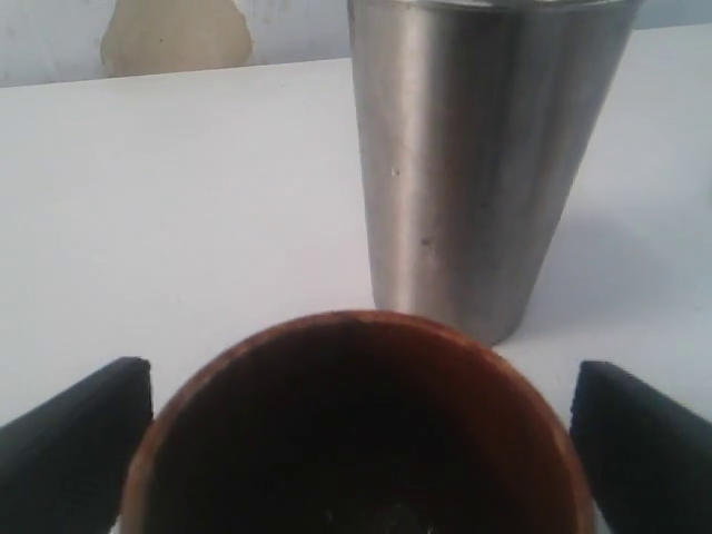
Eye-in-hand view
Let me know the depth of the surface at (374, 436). about 12.8 cm
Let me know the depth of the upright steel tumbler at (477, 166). about 14.5 cm
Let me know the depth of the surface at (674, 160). about 32.1 cm
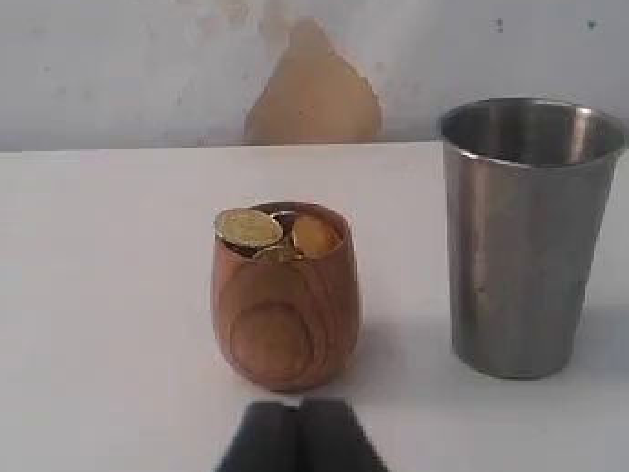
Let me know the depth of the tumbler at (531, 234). about 40.8 cm
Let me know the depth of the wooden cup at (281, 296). about 41.6 cm
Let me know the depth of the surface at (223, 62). about 72.2 cm
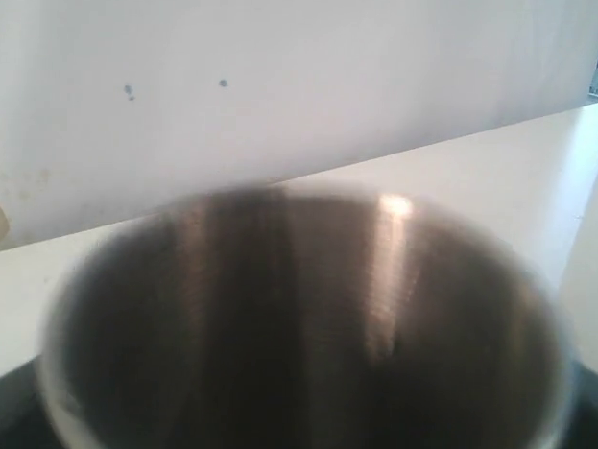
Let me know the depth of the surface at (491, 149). about 52.1 cm
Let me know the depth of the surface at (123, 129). about 35.6 cm
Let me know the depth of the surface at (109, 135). about 35.3 cm
